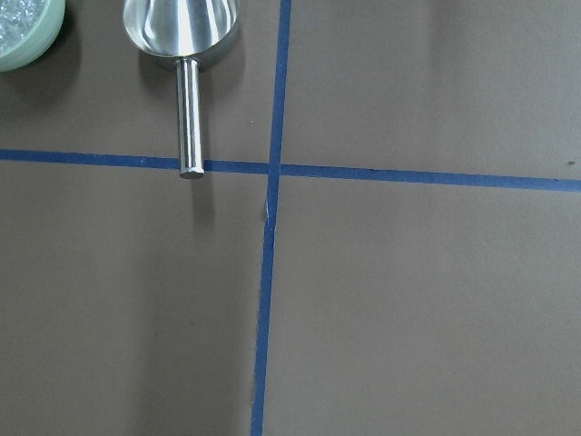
Input: Along the viewing direction, how far away is pixel x=59, y=242?
Output: 371 mm
Input: How far is pixel x=369, y=373 from me, looking through this camera?
Output: 356 mm
Input: So how far away from us is pixel x=457, y=24 in this picture?
Output: 377 mm
Input: How far from the camera would you say pixel x=135, y=165 is?
Output: 375 mm
Input: Depth reading at pixel x=429, y=423?
Output: 351 mm
